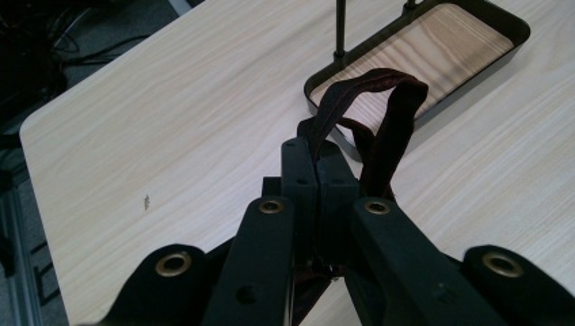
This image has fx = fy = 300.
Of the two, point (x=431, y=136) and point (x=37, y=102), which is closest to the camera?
Point (x=431, y=136)

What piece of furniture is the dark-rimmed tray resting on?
A table

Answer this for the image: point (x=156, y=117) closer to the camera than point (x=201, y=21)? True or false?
True

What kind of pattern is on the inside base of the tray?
Wood grain

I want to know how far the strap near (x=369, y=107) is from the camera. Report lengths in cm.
28.8 cm

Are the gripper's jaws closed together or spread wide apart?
Closed together

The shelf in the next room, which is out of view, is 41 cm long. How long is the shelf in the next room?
41 cm

